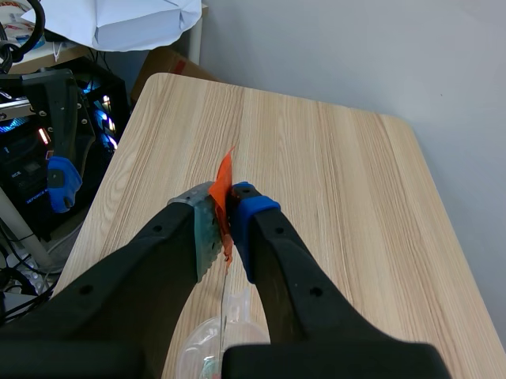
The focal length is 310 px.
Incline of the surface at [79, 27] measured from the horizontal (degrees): 20
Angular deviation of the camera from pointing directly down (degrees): 38
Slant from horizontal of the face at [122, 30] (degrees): 55
